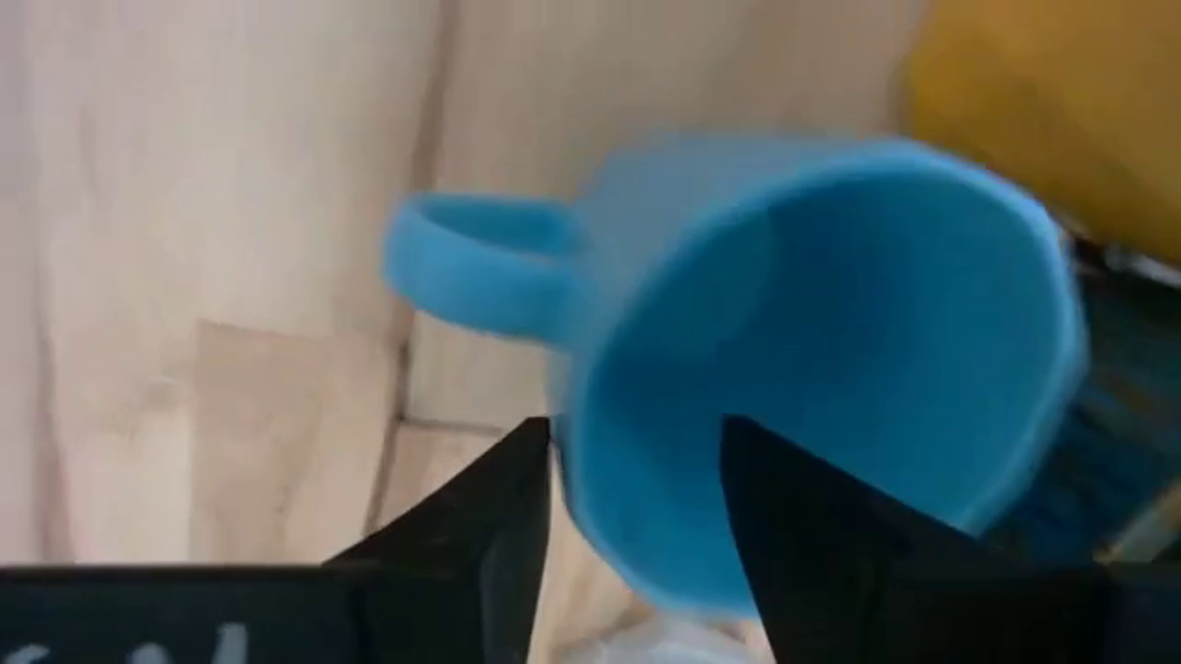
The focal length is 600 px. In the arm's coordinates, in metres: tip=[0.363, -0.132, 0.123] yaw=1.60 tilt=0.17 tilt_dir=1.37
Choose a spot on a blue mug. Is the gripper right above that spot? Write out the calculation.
Blue mug: pixel (707, 284)
Spot straight below the gripper: (559, 253)
Offset right in the image ≈ 0.037 m
Offset up in the image ≈ 0.005 m, after correcting for the viewing angle (in raw pixels, the point is below the landing spot)
Image right, in the arm's axes = (cos(yaw), sin(yaw)) = (cos(1.60), sin(1.60)) = (-0.029, 1.000)
Image up, in the arm's axes = (-sin(yaw), cos(yaw)) = (-1.000, -0.029)
Move = offset right * image right + offset up * image up = 0.037 * (-0.029, 1.000) + 0.005 * (-1.000, -0.029) = (-0.006, 0.037) m
New position = tip + move = (0.363, -0.132) + (-0.006, 0.037) = (0.357, -0.095) m
Distance to move = sqrt((-0.006)^2 + 0.037^2) = 0.037 m
Lined up (within 0.02 m)? 0.037 >= 0.02, so no
